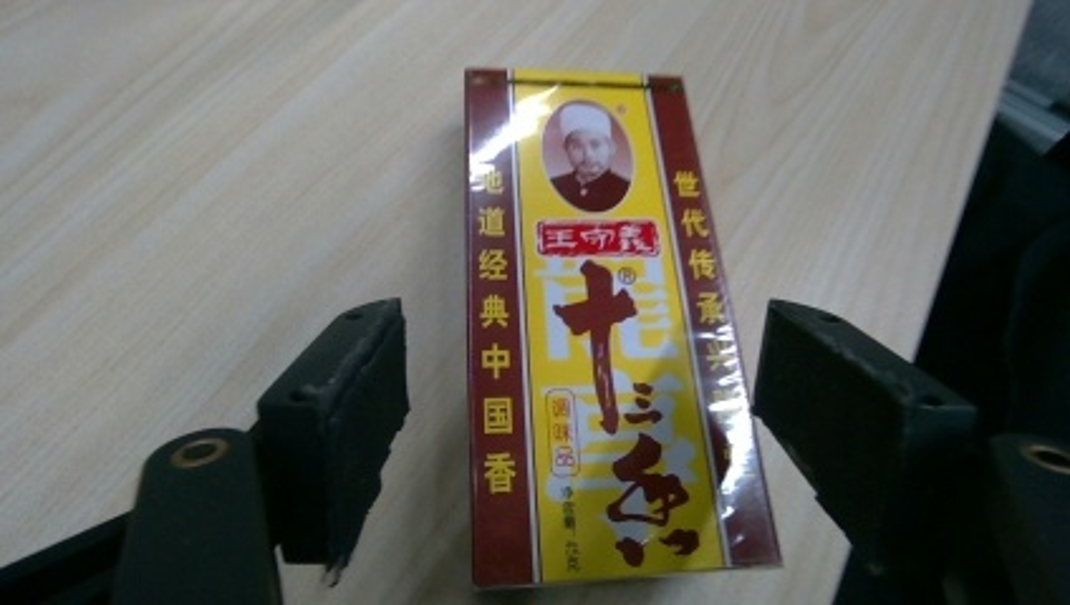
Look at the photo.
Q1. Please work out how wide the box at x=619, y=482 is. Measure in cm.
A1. 5.8 cm

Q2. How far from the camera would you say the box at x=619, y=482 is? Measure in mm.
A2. 108 mm

